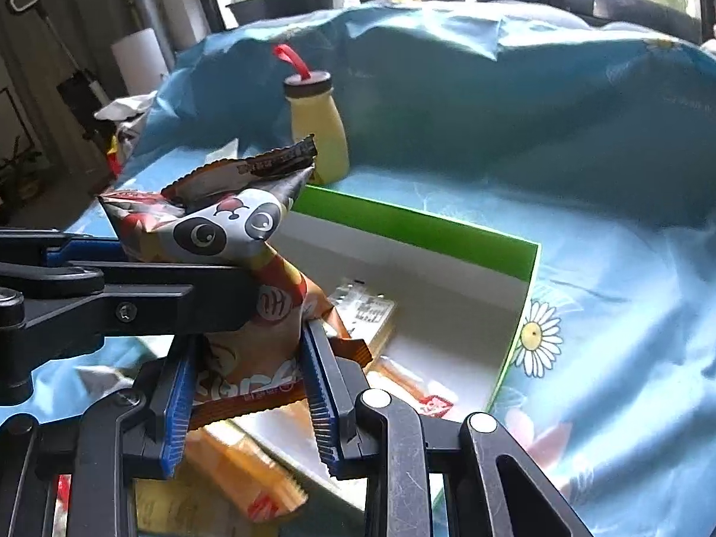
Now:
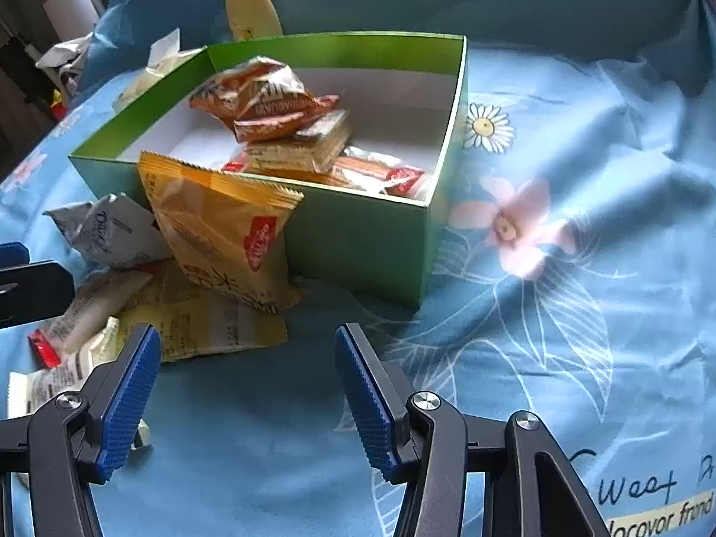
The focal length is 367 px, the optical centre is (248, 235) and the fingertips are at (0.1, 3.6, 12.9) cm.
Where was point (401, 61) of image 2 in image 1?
[463, 250]
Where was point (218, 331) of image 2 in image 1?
[219, 526]
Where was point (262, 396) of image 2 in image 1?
out of view
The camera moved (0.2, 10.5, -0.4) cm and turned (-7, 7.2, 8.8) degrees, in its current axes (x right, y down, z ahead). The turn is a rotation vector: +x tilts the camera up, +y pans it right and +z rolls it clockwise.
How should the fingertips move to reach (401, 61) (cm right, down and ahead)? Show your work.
Match in image 1: (463, 250)
Lens distortion: too large to triangulate
Estimated depth ≈ 26.4 cm
Right of the camera ≈ 12.9 cm
Down from the camera ≈ -14.7 cm
From the fingertips = (right, down, depth) - fingertips = (12.9, -14.7, 26.4) - (0.1, 3.6, 12.9) = (12.8, -18.3, 13.5) cm
Would the fingertips close on that exact spot? no
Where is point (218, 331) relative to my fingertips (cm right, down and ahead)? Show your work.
Match in image 1: (219, 526)
Lens distortion: too large to triangulate
Estimated depth ≈ 19.3 cm
Right of the camera ≈ -1.6 cm
Down from the camera ≈ 5.2 cm
From the fingertips = (right, down, depth) - fingertips = (-1.6, 5.2, 19.3) - (0.1, 3.6, 12.9) = (-1.7, 1.6, 6.4) cm
Would the fingertips close on that exact spot? no
